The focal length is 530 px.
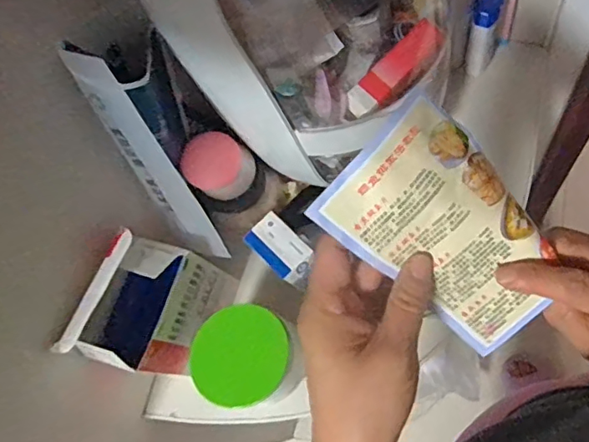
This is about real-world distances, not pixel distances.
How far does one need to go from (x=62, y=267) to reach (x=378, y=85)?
0.374m

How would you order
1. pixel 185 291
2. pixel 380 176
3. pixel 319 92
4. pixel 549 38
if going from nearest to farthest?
pixel 380 176 < pixel 319 92 < pixel 185 291 < pixel 549 38

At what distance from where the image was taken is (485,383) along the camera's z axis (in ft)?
3.844

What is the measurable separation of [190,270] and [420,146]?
1.069 ft

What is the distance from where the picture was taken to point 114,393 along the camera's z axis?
0.636m

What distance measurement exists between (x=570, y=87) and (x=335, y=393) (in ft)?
2.068

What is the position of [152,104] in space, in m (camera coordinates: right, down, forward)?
(-0.116, -0.100, 0.483)

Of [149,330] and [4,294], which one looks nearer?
[149,330]

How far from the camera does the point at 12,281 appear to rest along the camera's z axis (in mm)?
587

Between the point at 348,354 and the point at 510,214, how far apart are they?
0.364 feet

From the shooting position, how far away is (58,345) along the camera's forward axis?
0.464m

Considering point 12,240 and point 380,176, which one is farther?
point 12,240

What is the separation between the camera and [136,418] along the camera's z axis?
640 millimetres

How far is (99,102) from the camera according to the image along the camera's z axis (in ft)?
1.381

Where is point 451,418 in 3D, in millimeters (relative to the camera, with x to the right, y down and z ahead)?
(326, 407, 1095)

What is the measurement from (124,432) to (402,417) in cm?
44.4

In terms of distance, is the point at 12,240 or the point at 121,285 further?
the point at 12,240

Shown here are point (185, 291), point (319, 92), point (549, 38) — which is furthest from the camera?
point (549, 38)

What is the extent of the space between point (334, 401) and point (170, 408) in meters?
0.386

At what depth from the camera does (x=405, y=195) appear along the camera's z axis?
265 mm

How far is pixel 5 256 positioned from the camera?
22.73 inches

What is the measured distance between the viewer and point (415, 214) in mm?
269

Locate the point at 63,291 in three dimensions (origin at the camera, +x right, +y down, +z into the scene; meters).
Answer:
(-0.225, 0.068, 0.610)
